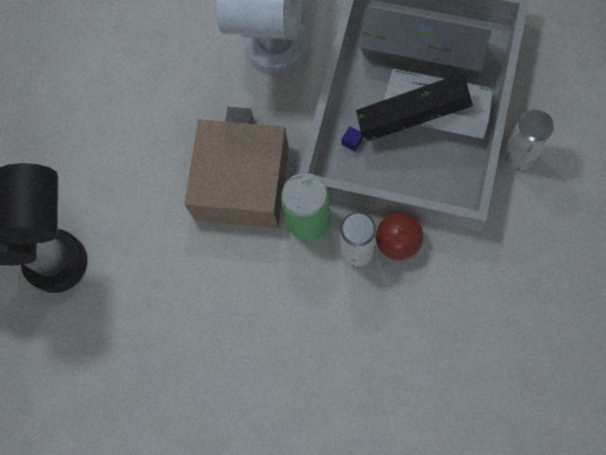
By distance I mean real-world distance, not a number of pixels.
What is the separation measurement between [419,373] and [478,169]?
354 millimetres

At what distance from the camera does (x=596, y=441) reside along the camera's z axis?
117.3cm

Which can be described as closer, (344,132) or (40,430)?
(40,430)

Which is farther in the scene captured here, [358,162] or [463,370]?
[358,162]

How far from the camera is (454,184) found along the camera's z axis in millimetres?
1296

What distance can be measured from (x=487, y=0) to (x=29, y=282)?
89.0cm

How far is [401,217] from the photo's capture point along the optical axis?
1221 millimetres

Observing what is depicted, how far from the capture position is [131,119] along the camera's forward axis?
1364 millimetres

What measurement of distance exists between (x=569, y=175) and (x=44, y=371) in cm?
91.2

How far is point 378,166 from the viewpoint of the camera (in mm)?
1312

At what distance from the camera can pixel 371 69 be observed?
4.472 feet

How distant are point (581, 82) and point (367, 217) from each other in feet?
1.592

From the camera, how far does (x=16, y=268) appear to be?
4.262 ft

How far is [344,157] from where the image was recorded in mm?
1320

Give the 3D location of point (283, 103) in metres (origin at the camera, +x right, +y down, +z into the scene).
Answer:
(-0.034, -0.215, 1.357)

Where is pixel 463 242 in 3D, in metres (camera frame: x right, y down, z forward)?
(0.261, 0.024, 1.271)

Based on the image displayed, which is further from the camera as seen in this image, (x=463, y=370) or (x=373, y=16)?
(x=373, y=16)

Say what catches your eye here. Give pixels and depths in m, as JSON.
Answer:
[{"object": "box", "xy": [414, 107], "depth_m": 1.229}, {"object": "can", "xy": [357, 238], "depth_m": 1.143}, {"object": "cube", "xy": [352, 138], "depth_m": 1.300}, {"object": "jar", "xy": [306, 207], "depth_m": 1.151}]
